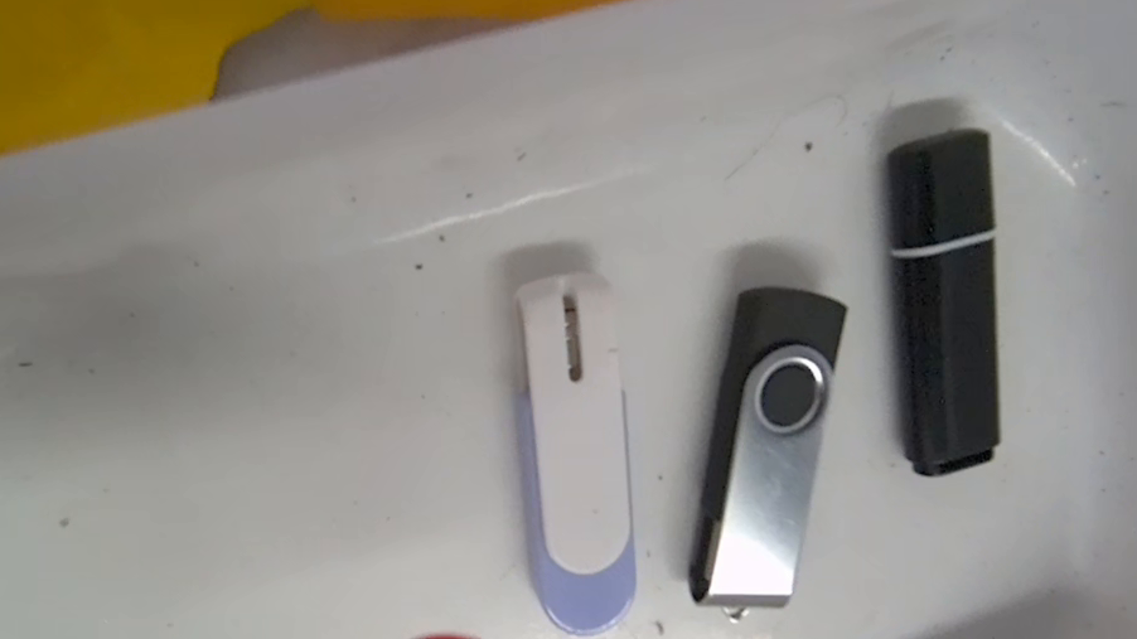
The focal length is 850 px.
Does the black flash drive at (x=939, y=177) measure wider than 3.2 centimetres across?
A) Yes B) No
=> B) No
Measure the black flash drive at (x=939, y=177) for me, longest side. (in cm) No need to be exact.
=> 6 centimetres
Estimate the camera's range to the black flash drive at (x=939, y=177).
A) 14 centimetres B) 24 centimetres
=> A) 14 centimetres
